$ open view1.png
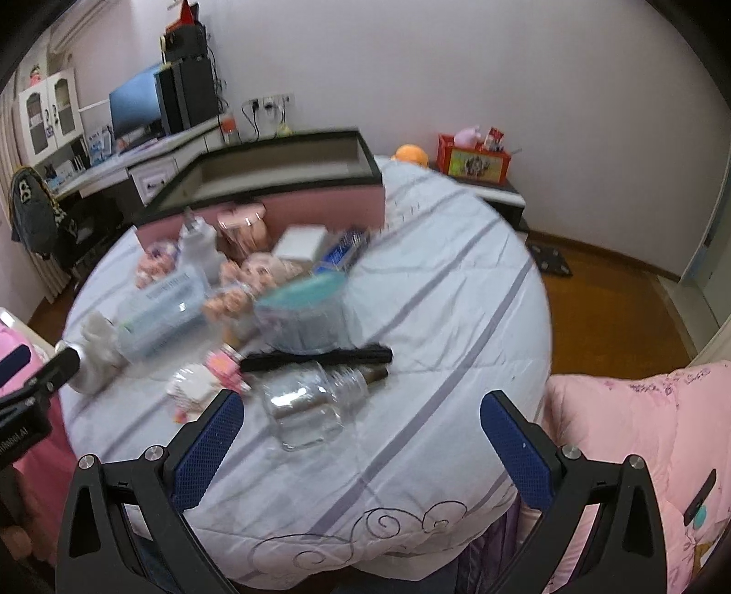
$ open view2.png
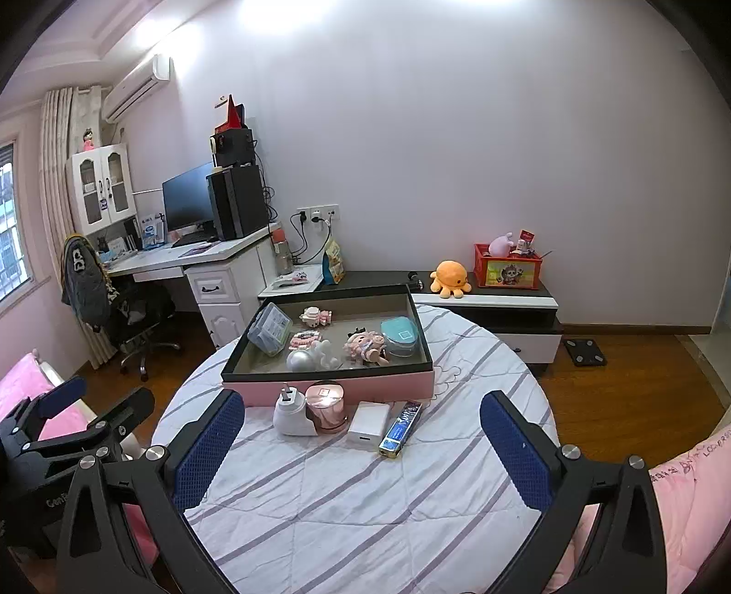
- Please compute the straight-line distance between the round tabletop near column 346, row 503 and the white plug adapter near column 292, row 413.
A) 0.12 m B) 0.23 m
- A
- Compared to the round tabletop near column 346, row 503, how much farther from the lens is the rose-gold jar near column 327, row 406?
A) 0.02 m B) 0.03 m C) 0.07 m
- C
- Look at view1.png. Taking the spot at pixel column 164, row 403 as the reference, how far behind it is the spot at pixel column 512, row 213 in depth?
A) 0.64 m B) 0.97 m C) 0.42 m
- B
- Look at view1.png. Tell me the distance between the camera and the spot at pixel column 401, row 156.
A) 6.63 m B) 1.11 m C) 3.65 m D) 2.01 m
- B
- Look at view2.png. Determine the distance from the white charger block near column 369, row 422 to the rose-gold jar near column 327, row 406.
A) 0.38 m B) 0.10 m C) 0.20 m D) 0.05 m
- D
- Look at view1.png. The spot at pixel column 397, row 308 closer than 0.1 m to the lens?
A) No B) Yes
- A
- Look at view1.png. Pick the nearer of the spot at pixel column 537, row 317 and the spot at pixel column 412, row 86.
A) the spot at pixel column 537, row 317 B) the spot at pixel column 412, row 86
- A
